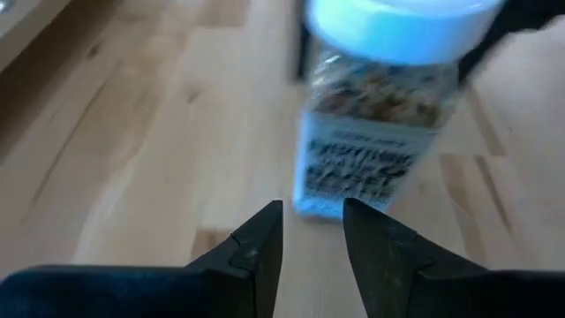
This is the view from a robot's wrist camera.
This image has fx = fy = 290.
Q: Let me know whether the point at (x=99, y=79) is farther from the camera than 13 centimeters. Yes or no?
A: yes
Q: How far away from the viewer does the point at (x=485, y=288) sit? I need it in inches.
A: 1.6 inches
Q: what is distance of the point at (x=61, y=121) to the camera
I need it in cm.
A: 18.1 centimeters
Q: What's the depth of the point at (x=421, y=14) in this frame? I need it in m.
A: 0.066 meters
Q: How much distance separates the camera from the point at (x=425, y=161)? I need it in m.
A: 0.169 meters
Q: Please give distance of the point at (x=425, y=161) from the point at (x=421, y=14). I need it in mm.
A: 120 millimeters
